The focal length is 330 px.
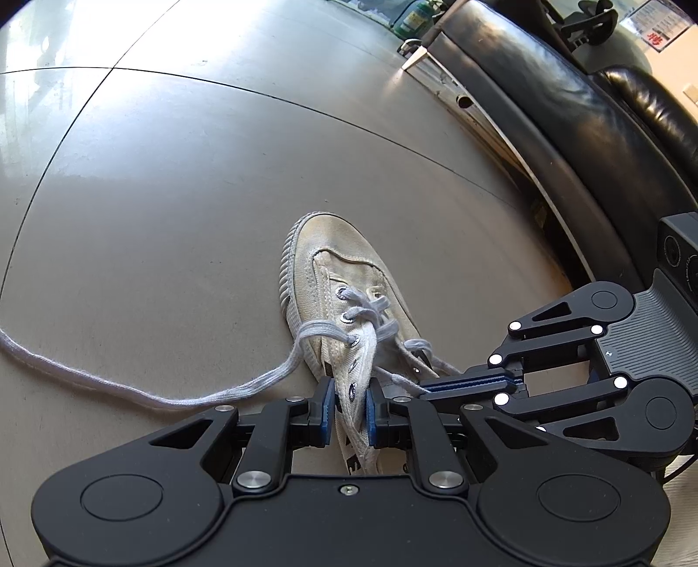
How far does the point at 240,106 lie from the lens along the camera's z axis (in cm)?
31.2

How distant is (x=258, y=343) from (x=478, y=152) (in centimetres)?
83.2

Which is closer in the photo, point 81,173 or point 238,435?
point 238,435

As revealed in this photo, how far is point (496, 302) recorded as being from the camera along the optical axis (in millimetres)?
402

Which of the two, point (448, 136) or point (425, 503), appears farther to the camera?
point (448, 136)

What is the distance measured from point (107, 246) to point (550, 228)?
95.5 cm

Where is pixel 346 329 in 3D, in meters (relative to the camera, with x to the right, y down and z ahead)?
(-0.001, 0.012, 0.162)

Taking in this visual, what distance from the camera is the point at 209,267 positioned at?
0.676 ft

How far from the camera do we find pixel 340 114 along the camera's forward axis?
0.427 metres

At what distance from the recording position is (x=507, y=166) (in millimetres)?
913

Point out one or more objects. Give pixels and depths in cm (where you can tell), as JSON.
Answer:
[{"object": "worn cream canvas shoe", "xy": [332, 262]}, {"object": "black leather sofa", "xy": [567, 109], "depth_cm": 48.8}]

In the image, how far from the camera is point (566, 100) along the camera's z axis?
48.5cm

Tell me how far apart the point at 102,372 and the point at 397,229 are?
0.304m

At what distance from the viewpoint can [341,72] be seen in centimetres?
54.7

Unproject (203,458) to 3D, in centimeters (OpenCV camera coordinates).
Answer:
(-3.3, 3.5, 6.4)

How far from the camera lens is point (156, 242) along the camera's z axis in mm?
191

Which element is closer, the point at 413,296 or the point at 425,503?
the point at 425,503

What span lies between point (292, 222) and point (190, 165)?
10.3 centimetres
